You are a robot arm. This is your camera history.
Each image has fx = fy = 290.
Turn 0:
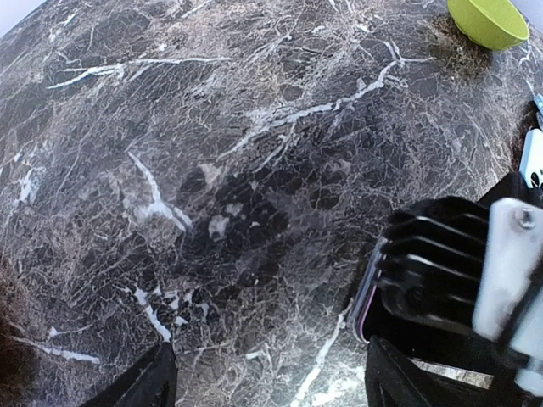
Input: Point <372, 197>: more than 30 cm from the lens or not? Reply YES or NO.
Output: NO
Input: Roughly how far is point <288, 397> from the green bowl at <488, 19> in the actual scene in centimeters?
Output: about 37.4 cm
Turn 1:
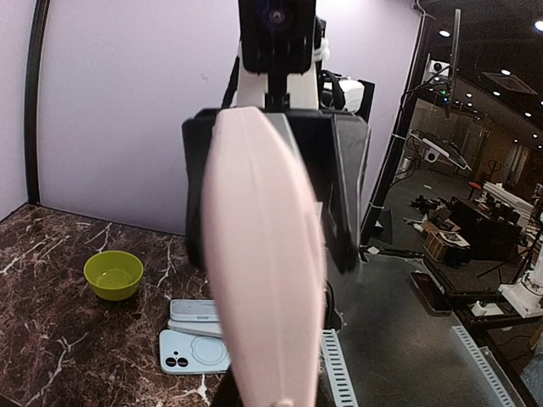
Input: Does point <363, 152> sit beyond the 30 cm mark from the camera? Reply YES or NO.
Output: NO
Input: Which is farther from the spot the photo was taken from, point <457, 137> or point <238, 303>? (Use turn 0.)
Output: point <457, 137>
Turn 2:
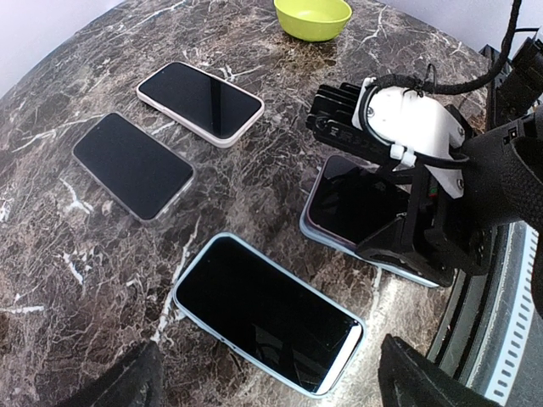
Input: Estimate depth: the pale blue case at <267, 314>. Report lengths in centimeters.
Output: about 21.4 cm
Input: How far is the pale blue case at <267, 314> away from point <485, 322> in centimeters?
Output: about 22.1 cm
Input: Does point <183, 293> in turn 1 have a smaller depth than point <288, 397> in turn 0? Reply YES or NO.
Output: NO
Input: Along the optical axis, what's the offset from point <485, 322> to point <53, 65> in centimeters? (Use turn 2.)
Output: about 15.2 cm
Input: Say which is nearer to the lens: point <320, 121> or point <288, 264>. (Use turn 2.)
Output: point <320, 121>
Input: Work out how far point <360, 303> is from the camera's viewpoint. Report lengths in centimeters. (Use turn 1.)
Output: about 60.8 cm
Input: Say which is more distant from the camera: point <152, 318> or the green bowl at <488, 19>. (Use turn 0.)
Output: the green bowl at <488, 19>
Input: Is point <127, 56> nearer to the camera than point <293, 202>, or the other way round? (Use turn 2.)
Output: point <293, 202>
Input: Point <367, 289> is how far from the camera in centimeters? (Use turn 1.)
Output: about 66.4 cm
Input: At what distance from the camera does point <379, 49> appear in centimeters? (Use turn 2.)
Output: about 38.3 cm
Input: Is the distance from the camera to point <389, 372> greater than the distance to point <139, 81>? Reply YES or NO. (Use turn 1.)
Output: NO
